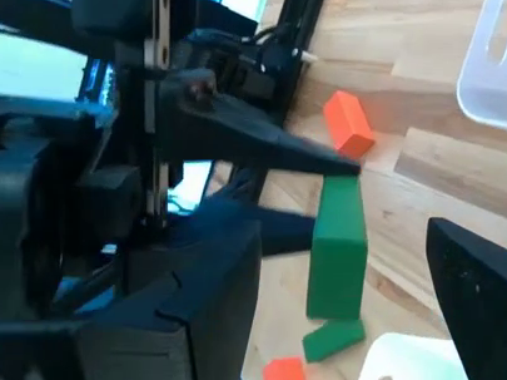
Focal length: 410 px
[request] If the left and right halves of the photo were swapped, would the green block at pixel (337, 266) end up in the left half?
[reply] yes
[request] Would shoving the green block at pixel (337, 266) rightward bring it closer to the middle of the picture?
[reply] no
